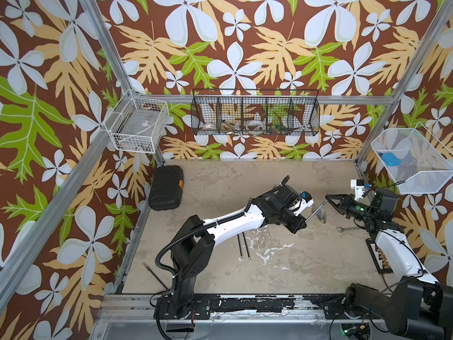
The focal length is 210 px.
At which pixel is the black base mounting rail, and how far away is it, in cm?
(327, 307), 75.5 cm
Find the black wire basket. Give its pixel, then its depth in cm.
(286, 112), 99.2 cm
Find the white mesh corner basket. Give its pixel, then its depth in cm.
(426, 165), 78.7 cm
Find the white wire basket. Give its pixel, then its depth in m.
(140, 125), 0.869 m
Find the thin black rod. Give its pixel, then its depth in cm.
(144, 263), 86.1 cm
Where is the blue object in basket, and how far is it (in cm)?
(391, 160), 86.9 cm
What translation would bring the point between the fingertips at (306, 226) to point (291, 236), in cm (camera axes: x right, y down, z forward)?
-3.4, 7.1, 13.3
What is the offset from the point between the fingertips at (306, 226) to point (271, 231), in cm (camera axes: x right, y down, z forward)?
-11.9, 5.5, 14.9
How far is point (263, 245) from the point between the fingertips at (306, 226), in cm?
21.9
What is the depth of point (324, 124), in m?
1.081
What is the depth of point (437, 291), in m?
0.427
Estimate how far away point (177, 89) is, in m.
0.936
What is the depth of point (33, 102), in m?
0.521
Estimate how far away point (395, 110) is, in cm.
97.5
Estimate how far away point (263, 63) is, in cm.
84.4
